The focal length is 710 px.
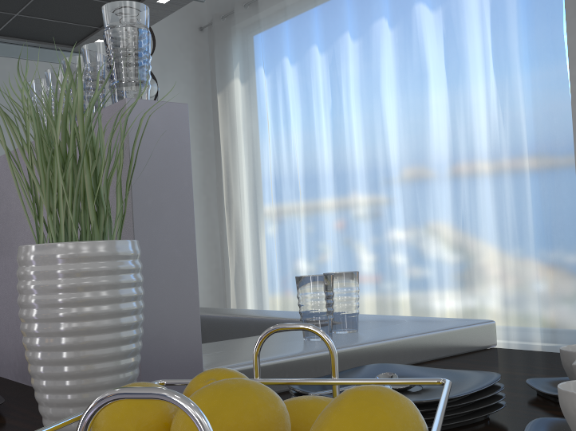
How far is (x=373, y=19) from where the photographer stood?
4673mm

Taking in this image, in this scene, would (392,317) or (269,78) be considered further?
(269,78)

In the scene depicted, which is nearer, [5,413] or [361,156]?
[5,413]

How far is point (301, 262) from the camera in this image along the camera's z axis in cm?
523

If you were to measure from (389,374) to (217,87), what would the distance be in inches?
206

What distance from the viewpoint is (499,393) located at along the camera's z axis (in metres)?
0.89

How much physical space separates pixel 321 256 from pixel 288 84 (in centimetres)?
134

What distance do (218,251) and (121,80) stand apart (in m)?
5.15

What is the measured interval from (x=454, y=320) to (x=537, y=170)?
2.46 metres

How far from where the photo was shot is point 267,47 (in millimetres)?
5447

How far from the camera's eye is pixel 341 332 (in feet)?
4.50

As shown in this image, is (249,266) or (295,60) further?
(249,266)

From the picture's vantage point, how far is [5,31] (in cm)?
287

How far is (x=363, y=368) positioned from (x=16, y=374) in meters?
0.73

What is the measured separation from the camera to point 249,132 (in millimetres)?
5656

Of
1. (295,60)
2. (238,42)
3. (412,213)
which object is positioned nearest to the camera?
(412,213)

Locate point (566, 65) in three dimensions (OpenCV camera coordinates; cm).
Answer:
(140, -76, 365)

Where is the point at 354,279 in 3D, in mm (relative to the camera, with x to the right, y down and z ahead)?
(129, 124, 1377)

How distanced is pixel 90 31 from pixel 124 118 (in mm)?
2141

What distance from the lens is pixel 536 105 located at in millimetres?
3726

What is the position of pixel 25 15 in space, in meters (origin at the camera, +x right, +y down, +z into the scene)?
(-1.00, -0.76, 2.71)

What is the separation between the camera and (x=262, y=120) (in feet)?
18.4

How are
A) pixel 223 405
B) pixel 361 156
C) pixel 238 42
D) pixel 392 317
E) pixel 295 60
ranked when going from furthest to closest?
pixel 238 42
pixel 295 60
pixel 361 156
pixel 392 317
pixel 223 405
